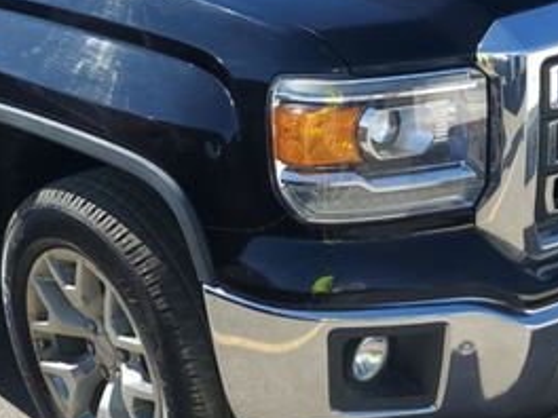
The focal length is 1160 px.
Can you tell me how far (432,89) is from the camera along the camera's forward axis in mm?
2289

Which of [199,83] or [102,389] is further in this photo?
[102,389]

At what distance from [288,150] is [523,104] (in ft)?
1.53

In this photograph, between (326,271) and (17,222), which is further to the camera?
(17,222)

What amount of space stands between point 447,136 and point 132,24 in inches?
28.3

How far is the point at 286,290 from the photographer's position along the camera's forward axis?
2290 mm

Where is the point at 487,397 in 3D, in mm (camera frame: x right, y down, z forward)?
(415, 378, 2381)

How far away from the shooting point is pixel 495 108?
7.58 ft

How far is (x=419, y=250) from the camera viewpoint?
91.2 inches

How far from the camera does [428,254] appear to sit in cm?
231

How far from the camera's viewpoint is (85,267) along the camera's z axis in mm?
2801

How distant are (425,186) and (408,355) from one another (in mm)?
343

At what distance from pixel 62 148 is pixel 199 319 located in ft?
2.28

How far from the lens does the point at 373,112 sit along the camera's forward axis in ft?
7.51

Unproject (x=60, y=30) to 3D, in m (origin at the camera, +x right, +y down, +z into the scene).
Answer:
(-0.51, -0.42, 2.70)

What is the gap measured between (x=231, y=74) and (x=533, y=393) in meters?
0.89

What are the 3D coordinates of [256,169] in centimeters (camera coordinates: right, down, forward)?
(-4, -8, 232)

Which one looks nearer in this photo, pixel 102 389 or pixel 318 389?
pixel 318 389

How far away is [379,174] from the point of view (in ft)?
7.59

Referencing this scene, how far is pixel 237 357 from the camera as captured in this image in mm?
2422

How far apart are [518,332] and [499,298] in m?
0.07
